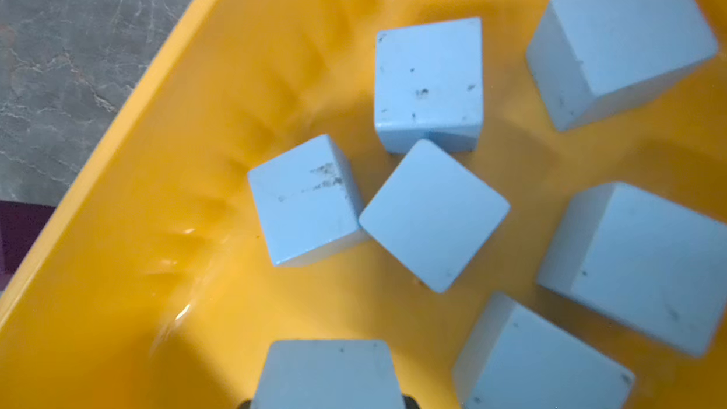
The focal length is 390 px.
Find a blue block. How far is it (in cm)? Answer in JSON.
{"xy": [431, 56], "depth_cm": 11.3}
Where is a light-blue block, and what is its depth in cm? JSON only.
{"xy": [625, 34], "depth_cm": 10.0}
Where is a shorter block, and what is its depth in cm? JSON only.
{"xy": [540, 387], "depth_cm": 9.7}
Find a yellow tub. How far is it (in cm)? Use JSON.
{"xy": [143, 309], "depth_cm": 14.4}
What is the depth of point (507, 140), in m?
0.132
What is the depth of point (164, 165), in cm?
11.4
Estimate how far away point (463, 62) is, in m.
0.110
